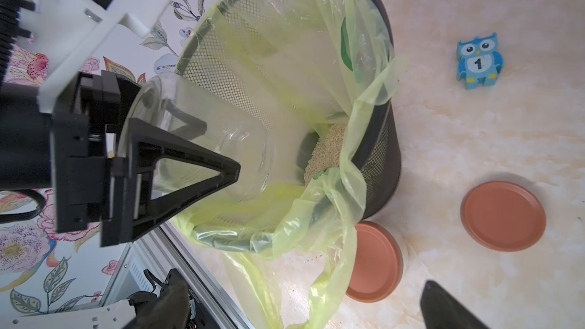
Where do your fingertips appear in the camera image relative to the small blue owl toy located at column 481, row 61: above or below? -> below
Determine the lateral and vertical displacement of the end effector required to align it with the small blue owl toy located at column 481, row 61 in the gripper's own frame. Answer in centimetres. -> right: 25.5 centimetres and up: 6.0 centimetres
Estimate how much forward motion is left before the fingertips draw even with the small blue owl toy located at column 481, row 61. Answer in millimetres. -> 307 millimetres
